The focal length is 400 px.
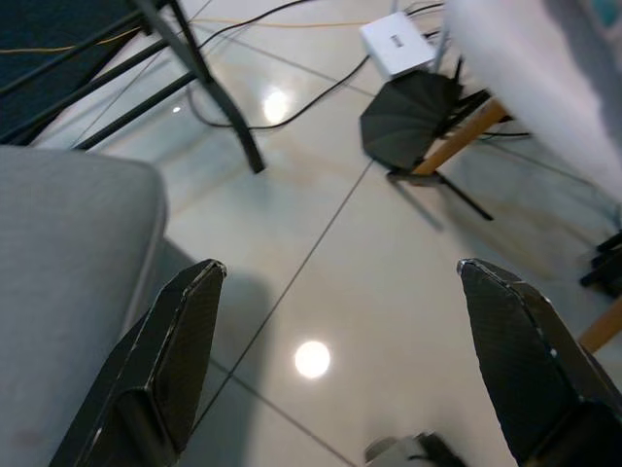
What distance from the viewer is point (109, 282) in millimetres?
294

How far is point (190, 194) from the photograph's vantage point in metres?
0.75

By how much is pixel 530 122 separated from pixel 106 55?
931mm

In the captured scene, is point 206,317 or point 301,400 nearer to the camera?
point 206,317

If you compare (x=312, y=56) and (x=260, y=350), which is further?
(x=312, y=56)

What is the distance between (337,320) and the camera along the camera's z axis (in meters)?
0.62

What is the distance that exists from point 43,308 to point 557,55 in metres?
0.42

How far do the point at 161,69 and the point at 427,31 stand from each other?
59.0 centimetres

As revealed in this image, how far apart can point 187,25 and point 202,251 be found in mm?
388

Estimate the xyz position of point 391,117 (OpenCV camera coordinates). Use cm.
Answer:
(14.5, -22.1, 75.0)

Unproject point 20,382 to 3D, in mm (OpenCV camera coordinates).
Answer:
(-191, 97, 254)

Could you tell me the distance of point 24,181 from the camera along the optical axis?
33.2 cm

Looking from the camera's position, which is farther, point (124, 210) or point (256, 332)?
point (256, 332)

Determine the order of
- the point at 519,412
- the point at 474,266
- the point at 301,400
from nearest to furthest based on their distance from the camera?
1. the point at 519,412
2. the point at 474,266
3. the point at 301,400

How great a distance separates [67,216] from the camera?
31.7cm

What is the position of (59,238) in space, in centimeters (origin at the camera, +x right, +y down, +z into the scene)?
(-20.0, 0.4, 30.7)

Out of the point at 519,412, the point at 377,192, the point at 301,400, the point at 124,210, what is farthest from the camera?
the point at 377,192

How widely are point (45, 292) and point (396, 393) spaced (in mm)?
458

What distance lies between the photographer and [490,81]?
35.5 cm

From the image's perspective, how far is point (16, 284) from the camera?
288 mm

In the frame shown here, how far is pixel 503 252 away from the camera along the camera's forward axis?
645 millimetres

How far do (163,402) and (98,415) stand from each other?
0.035ft

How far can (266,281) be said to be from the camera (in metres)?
0.66
